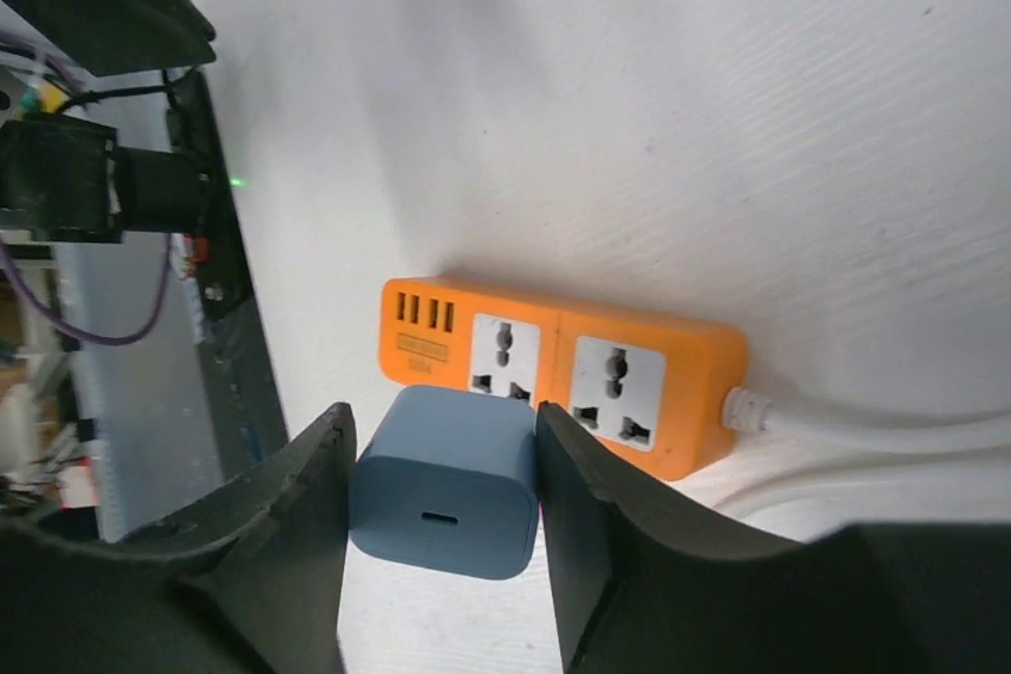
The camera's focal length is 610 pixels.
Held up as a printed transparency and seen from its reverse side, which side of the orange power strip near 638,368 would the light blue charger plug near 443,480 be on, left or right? Right.
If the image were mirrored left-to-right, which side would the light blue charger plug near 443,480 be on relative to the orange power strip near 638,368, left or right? Right.
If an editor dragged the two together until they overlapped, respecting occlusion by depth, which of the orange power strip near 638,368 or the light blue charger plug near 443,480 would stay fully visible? The light blue charger plug.
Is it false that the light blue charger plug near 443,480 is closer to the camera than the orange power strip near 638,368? No.
